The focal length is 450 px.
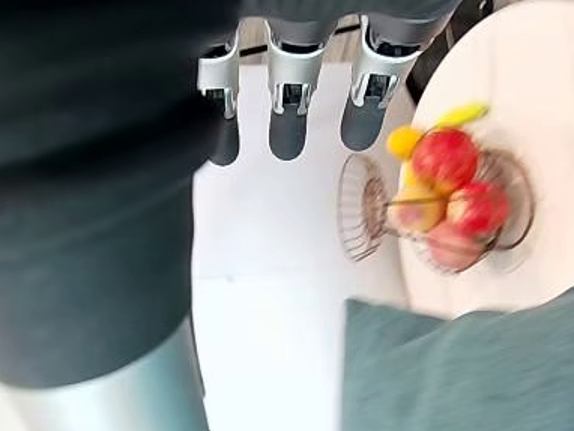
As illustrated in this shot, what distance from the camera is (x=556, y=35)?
527 mm

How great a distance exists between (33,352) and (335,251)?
3.255 ft

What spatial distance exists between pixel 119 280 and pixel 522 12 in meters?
0.654

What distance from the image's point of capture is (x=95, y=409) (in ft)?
0.246

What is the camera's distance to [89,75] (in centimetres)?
5.3

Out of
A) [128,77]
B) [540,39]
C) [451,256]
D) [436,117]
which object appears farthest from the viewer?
[436,117]

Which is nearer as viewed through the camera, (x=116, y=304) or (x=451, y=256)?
(x=116, y=304)

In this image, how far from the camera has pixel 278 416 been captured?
0.859 metres

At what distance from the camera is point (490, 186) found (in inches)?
24.83

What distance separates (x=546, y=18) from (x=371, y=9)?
0.564 meters

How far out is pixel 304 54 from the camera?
0.151 m

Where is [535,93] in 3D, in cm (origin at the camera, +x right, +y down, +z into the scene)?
(30.0, -14.8, 56.5)

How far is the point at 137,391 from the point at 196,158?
0.041m

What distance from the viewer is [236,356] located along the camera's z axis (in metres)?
0.904

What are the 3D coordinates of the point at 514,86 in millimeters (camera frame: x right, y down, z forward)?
(291, -167, 598)

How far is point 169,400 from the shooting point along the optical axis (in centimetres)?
8.3

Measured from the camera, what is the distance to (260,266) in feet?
3.311

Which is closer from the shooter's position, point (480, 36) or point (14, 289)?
point (14, 289)

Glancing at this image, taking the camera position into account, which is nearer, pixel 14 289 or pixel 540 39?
pixel 14 289

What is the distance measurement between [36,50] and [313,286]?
3.168 feet

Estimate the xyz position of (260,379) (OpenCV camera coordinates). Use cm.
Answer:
(-5.1, 31.3, 88.8)

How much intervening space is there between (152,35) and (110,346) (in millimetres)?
47

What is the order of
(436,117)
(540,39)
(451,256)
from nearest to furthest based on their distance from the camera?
(540,39)
(451,256)
(436,117)
